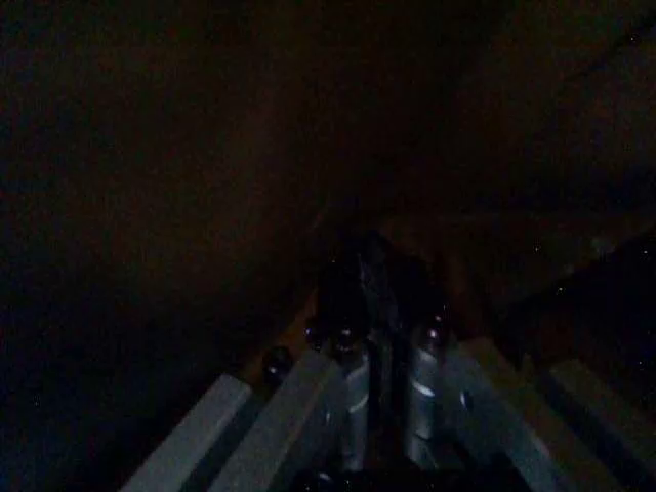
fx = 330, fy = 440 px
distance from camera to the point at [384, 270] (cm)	11.4
